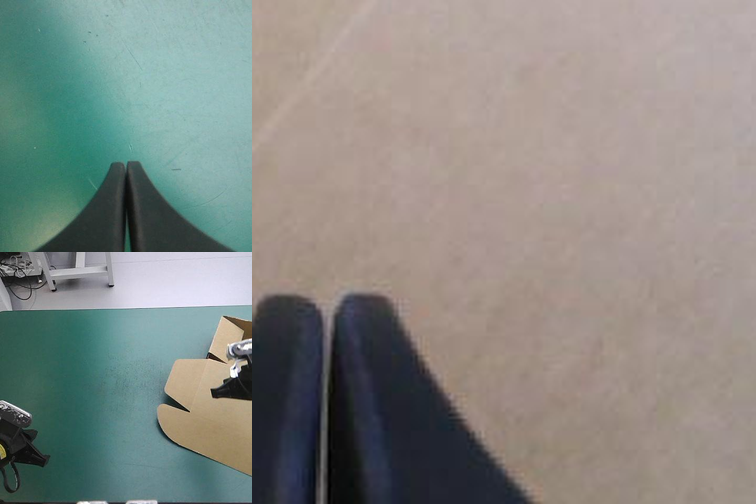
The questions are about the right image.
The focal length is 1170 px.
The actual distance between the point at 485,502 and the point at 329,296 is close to 7 inches.
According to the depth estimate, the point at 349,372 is 4 inches from the camera.
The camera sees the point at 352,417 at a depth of 4 inches.
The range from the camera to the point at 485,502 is 3 inches.
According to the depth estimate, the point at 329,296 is 11 inches from the camera.
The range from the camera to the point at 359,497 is 3 inches.
